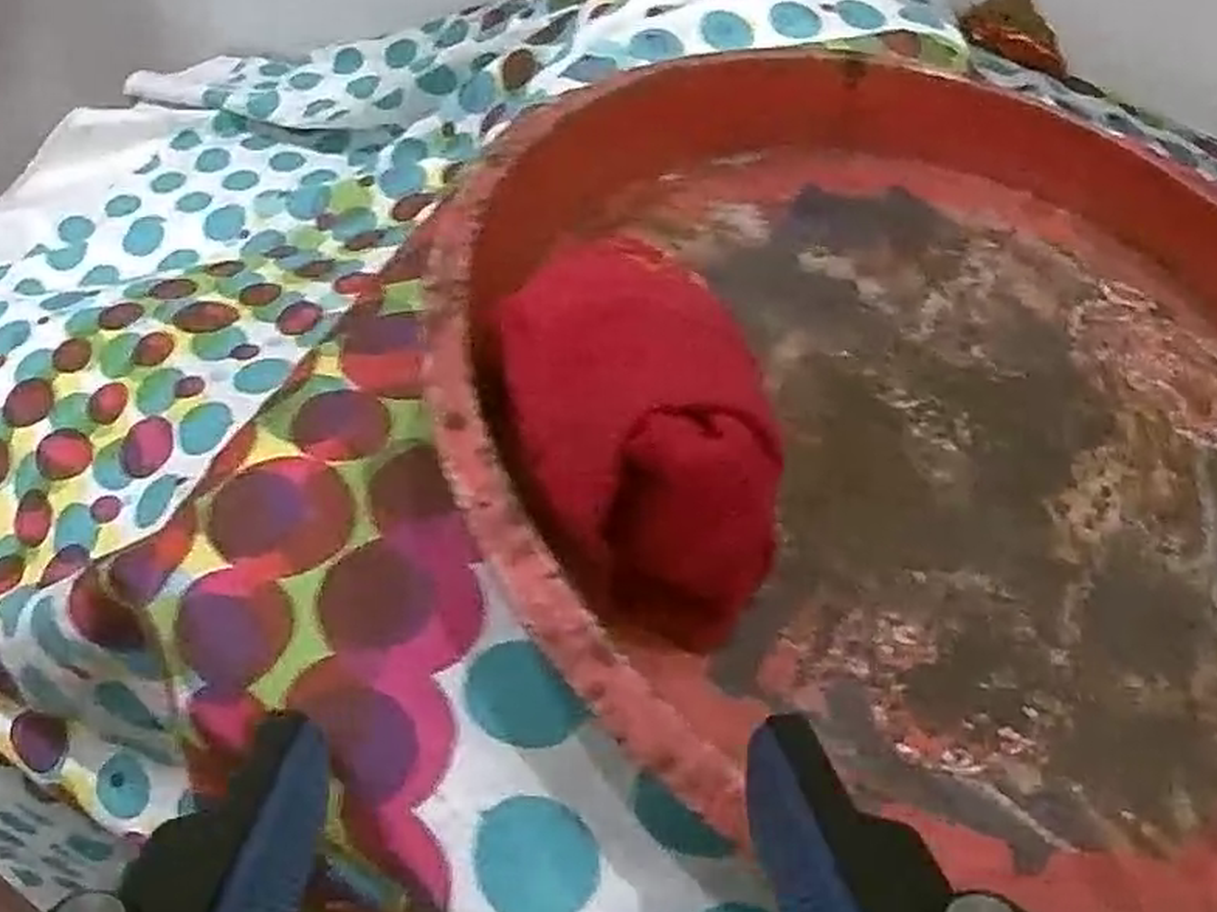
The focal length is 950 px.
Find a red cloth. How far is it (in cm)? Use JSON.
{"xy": [647, 436], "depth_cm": 16.0}
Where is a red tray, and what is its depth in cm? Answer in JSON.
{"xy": [1121, 597], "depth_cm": 21.0}
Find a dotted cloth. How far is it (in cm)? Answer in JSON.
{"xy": [131, 500], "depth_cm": 33.8}
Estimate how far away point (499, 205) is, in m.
0.241
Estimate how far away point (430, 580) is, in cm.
20.2
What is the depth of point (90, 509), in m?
0.336
